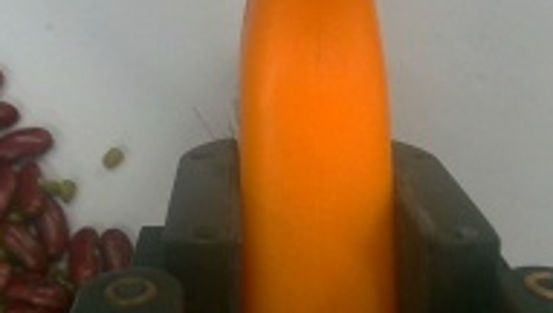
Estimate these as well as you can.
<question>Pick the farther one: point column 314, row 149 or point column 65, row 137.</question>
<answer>Point column 65, row 137 is the farther one.</answer>
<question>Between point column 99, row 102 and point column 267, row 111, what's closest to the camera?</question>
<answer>Looks like point column 267, row 111.</answer>
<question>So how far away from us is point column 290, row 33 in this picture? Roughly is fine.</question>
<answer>About 8 centimeters.</answer>
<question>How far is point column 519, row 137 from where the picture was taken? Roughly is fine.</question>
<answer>It's about 18 centimeters away.</answer>
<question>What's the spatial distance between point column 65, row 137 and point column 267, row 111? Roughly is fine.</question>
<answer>11 centimeters or so.</answer>
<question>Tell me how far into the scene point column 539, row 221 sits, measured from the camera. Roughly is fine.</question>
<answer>Its depth is about 17 centimeters.</answer>
